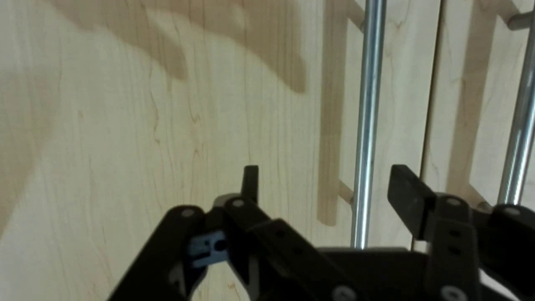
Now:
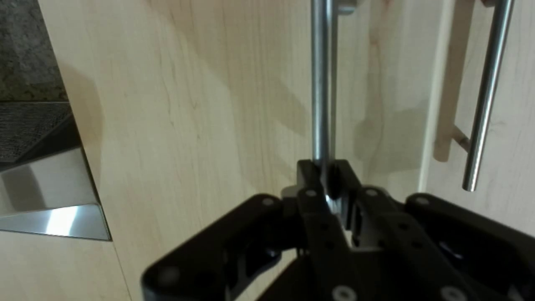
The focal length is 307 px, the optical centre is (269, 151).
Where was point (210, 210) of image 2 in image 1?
hidden
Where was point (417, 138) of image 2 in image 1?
hidden
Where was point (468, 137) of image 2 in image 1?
[487, 200]
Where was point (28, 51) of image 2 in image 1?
out of view
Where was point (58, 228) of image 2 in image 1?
out of view
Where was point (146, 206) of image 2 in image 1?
[53, 278]
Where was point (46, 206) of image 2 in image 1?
out of view
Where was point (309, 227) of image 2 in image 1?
on the gripper
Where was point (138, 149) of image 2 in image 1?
[43, 200]
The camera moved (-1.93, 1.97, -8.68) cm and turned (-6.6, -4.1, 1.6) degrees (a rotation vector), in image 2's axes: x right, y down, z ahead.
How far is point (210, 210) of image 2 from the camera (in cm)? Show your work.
Same point in image 1: hidden, so can't triangulate
Depth ≈ 39.9 cm
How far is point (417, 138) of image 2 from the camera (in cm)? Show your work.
Same point in image 1: hidden, so can't triangulate
Depth ≈ 31.2 cm
